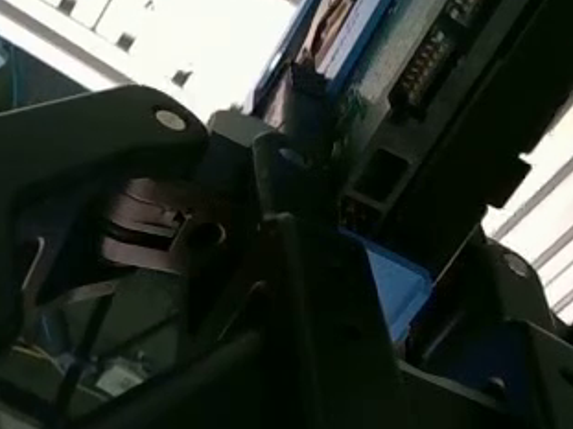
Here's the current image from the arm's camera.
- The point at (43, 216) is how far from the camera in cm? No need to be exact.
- 9 centimeters
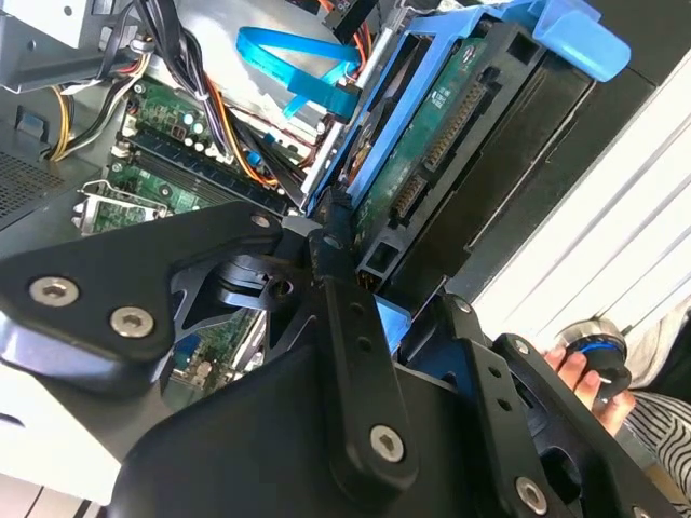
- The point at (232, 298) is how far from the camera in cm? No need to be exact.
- 11 centimeters
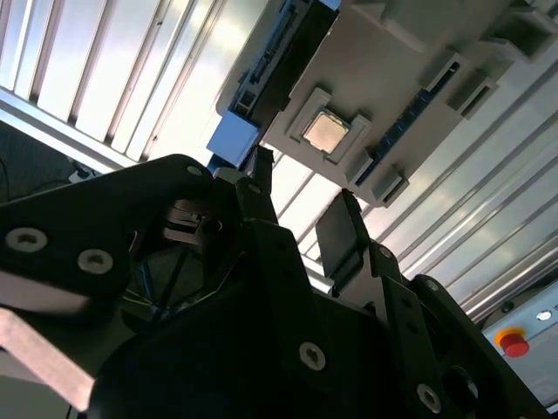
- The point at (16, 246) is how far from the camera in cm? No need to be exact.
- 6 centimeters
